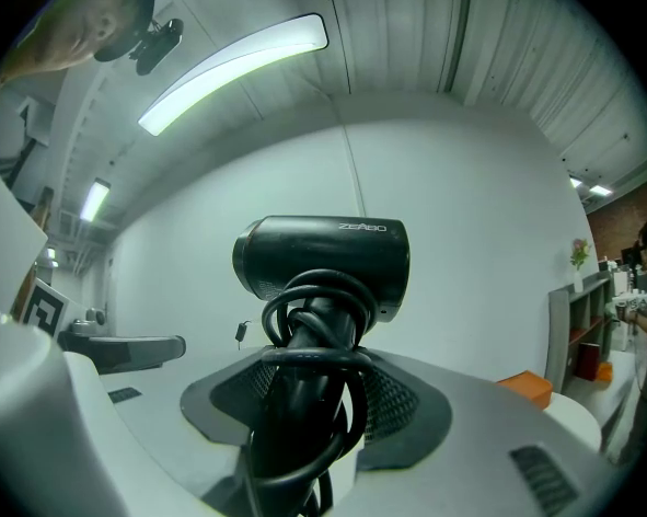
Of the spot at pixel (230, 316) and the spot at pixel (305, 289), which has the smaller depth? Reply in plain English.
Answer:
The spot at pixel (305, 289) is closest.
Which lies at the greater depth: the spot at pixel (452, 190) or the spot at pixel (336, 329)? Reply in plain English.
Answer:
The spot at pixel (452, 190), I'd say.
Assess if the spot at pixel (219, 248) is at a larger distance from the camera than the spot at pixel (210, 170). (Y/N)
Answer:
N.
Give me the range from the camera to the spot at pixel (254, 233). Reply in plain English.
Answer:
That's 113 mm.
